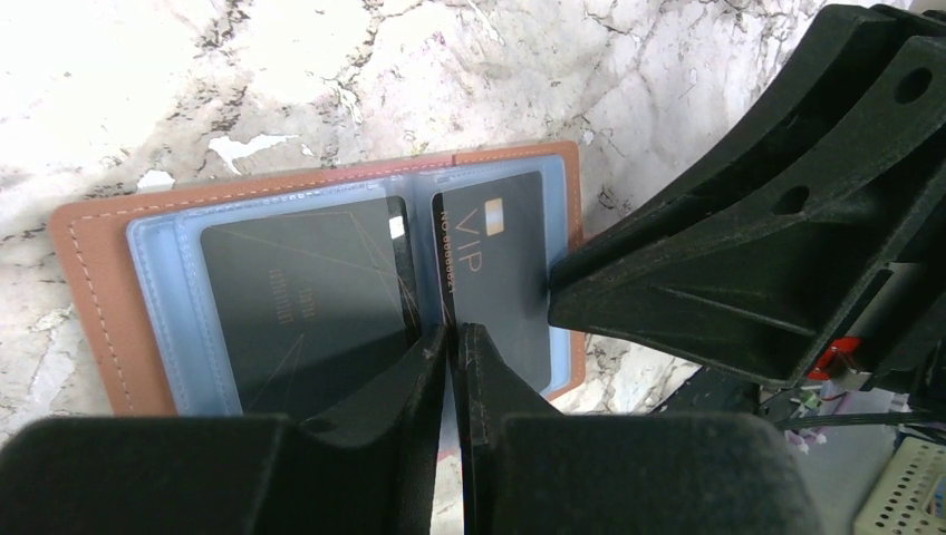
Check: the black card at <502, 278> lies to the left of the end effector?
no
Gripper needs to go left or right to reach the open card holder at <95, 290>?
left
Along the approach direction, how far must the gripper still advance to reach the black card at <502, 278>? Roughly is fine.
approximately 2 cm
